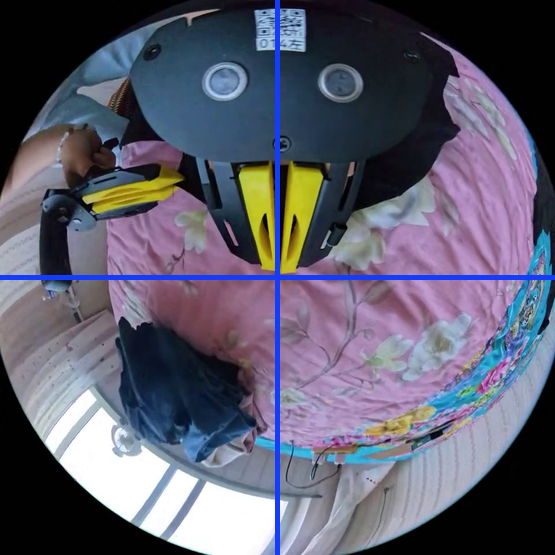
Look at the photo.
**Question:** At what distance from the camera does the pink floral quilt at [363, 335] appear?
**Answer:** 23.0 cm

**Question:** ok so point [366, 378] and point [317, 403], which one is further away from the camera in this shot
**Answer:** point [317, 403]

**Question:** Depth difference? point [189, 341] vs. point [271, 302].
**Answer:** 11.0 cm

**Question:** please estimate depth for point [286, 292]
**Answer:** 25.2 cm

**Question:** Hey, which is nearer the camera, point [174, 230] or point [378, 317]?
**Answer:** point [378, 317]

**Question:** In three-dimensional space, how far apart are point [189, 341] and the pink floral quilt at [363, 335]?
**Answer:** 40.6 cm

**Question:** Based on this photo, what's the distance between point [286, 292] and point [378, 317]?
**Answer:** 15.1 cm

